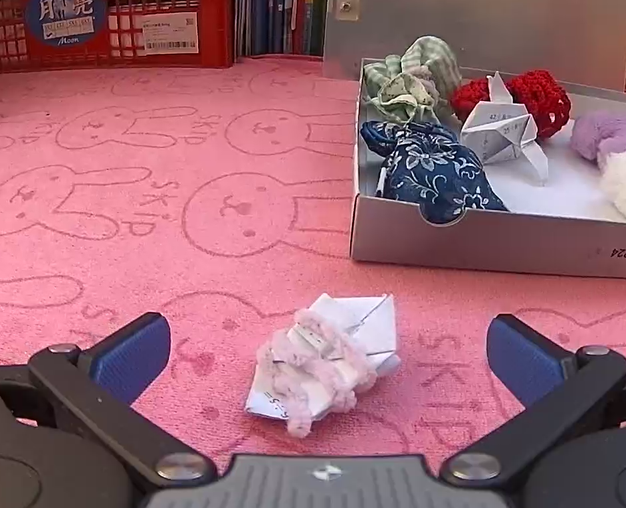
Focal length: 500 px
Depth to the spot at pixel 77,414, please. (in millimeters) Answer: Approx. 73 mm.
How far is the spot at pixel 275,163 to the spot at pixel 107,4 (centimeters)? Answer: Approx. 29.7 cm.
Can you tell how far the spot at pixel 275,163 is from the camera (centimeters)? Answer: Approx. 30.1 cm.
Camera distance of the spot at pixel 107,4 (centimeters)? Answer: Approx. 42.7 cm.
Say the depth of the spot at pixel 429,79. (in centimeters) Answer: Approx. 33.0 cm.
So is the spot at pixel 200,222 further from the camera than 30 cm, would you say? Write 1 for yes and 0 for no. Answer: 0
